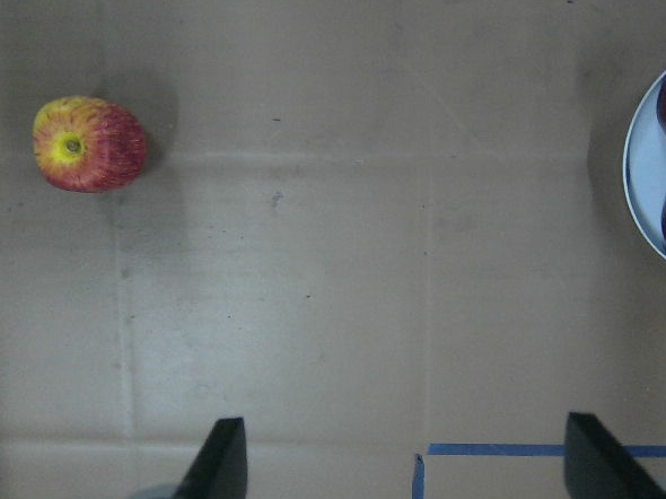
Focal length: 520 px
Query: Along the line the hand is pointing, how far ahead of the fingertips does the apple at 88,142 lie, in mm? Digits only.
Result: 200
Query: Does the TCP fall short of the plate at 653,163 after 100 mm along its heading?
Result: Yes.
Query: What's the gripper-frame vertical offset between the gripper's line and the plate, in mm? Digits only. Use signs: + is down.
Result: -94
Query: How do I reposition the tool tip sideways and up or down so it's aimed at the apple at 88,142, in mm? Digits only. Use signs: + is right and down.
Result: (-197, -105)
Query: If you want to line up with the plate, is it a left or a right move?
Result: right
